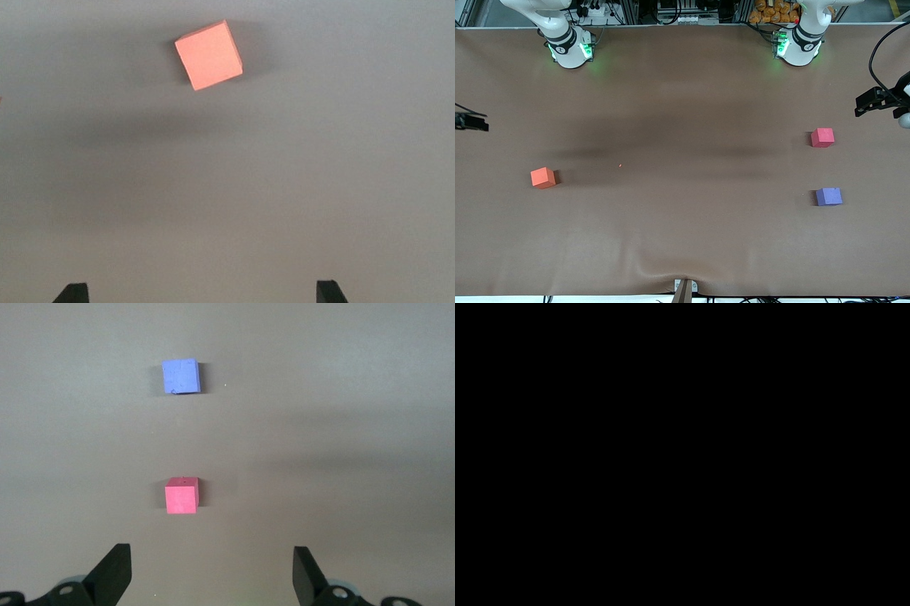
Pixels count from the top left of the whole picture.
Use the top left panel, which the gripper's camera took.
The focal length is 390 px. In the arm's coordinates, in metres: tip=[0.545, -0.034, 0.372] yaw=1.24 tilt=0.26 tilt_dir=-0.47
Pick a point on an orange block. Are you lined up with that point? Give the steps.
Orange block: pixel (207, 54)
Going straight down, the gripper lands at: (227, 89)
Offset right in the image: about -0.020 m
Offset up in the image: about 0.052 m
Image right, in the arm's axes = (cos(yaw), sin(yaw)) = (cos(1.24), sin(1.24)) = (0.325, 0.946)
Image up, in the arm's axes = (-sin(yaw), cos(yaw)) = (-0.946, 0.325)
Move = offset right * image right + offset up * image up = -0.020 * (0.325, 0.946) + 0.052 * (-0.946, 0.325) = (-0.056, -0.002) m
Target = tip + move = (0.545, -0.034) + (-0.056, -0.002) = (0.489, -0.036) m
Distance to move = sqrt((-0.056)^2 + (-0.002)^2) = 0.056 m
Lined up (within 0.02 m)? 0.056 >= 0.02, so no
